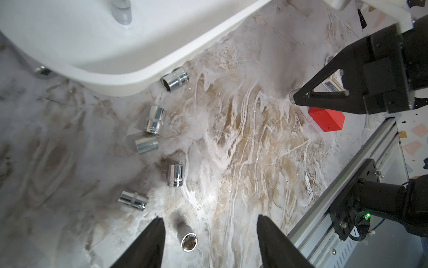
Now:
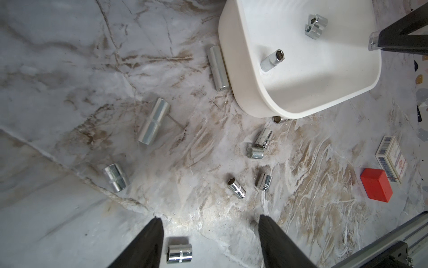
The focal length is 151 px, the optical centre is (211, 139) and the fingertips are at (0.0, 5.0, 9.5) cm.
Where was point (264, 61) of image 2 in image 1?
[113, 9]
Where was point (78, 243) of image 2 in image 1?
out of view
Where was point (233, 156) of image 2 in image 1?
[117, 160]
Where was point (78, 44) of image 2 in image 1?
out of view
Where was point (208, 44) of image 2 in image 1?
out of view
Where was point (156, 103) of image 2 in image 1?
out of view
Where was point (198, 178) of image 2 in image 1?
[65, 213]
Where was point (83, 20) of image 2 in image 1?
out of view
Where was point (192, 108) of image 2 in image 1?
[6, 120]
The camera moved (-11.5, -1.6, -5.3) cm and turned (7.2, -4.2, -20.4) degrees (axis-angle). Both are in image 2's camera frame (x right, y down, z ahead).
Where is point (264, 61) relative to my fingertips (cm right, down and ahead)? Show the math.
Same point in image 1: (113, 9)
Lens distortion: small
With the camera's turn undone = (113, 9) rotated by (-7.2, 4.2, 20.4) degrees = (177, 22)
Shift in x = 177 − 264 = -87 px
Pixels from centre = 177 − 211 = -34 px
Depth = (focal length × move right − pixels from centre × move ahead) / shift = (151 × (-11.5) − (-34) × (-5.3)) / (-87) = (-1736.5 − 180.2) / (-87) = -1916.7 / (-87) = 22.0 cm
Right of the camera ≈ 7.8 cm
Down from the camera ≈ -10.8 cm
From the fingertips = (right, down, depth) − fingertips = (7.8, -10.8, 22.0) − (0.0, 5.0, 9.5) = (7.8, -15.8, 12.5) cm
Between the fingers? no
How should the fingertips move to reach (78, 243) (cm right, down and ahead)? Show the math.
Same point in image 1: out of view, so can't triangulate
Estimated depth ≈ 14.0 cm
Right of the camera ≈ -12.4 cm
Down from the camera ≈ 9.0 cm
From the fingertips = (right, down, depth) − fingertips = (-12.4, 9.0, 14.0) − (0.0, 5.0, 9.5) = (-12.4, 4.0, 4.5) cm
Between the fingers? no
